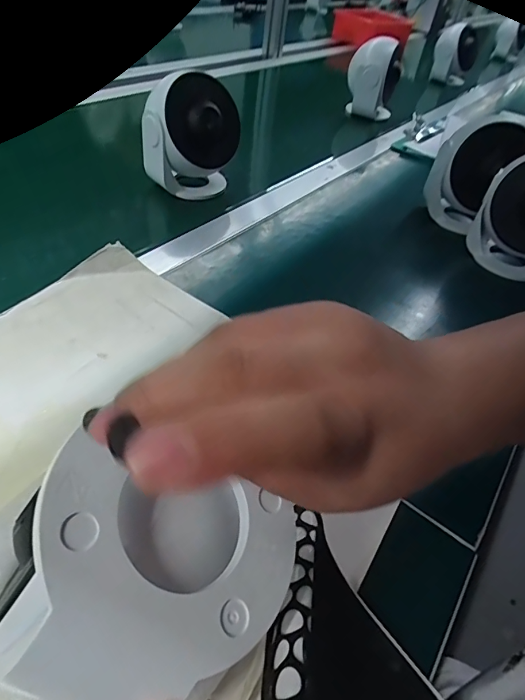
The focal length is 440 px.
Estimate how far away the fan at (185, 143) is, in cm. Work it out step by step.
Edges: (190, 69), (190, 201)
Real span ≈ 16.6 cm
Span in pixels = 201 − 69 = 132 px
Distance from the camera = focal length × real span / span in pixels = 440 × 16.6 / 132 = 55.3 cm
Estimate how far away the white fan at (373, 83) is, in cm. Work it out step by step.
Edges: (383, 35), (363, 117)
Real span ≈ 17.2 cm
Span in pixels = √((383 − 363)² + (117 − 35)²) = 84 px
Distance from the camera = focal length × real span / span in pixels = 440 × 17.2 / 84 = 90.1 cm
